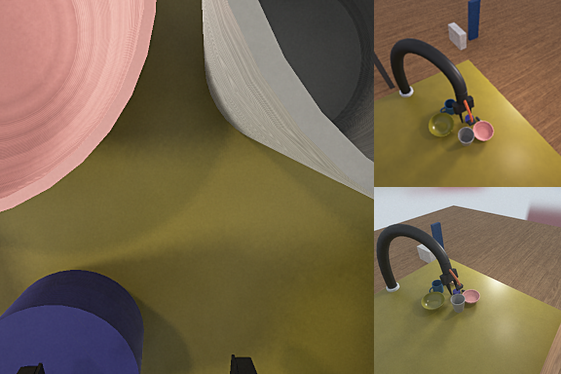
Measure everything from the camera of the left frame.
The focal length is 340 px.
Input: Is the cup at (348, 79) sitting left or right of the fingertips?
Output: right
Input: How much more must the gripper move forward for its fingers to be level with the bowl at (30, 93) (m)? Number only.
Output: 0.061
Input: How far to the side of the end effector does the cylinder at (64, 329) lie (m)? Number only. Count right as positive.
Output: -0.024
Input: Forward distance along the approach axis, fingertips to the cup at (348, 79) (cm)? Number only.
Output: 6.7
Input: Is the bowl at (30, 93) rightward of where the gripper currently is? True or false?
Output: False
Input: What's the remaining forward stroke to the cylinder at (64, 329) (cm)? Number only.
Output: 1.4
